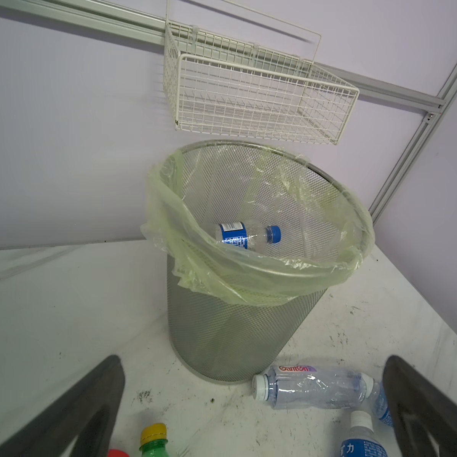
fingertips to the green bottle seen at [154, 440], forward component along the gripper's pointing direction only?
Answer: ~10.7 cm
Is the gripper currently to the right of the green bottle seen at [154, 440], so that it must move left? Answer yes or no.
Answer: Yes
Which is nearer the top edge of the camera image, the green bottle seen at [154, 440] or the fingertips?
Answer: The fingertips
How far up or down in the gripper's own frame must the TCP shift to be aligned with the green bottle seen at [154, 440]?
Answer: 26.6 cm down
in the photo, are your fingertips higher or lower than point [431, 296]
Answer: Lower
